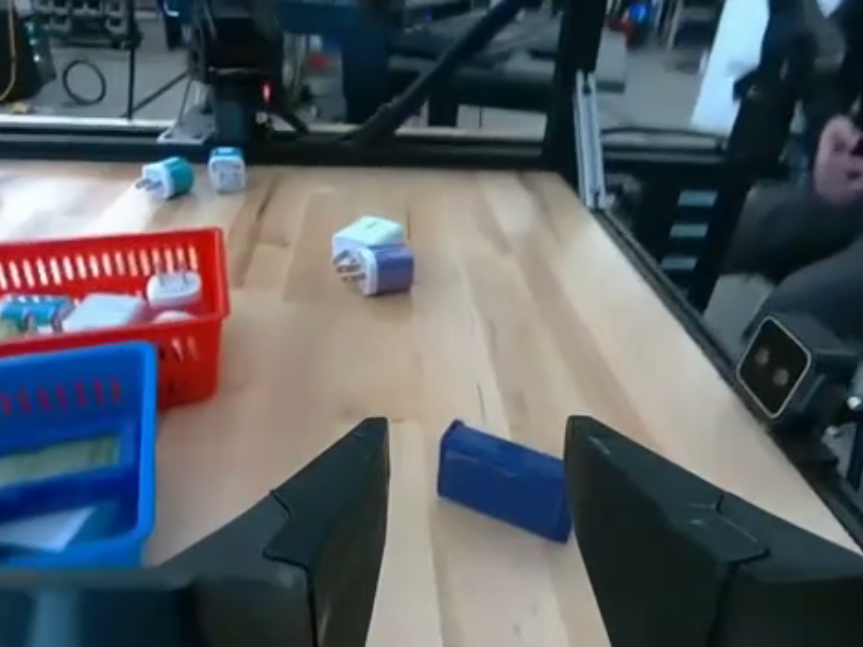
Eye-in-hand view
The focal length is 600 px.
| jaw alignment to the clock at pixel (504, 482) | 2.2 cm right, 8.7 cm down |
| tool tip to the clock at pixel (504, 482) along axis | 11.8 cm |
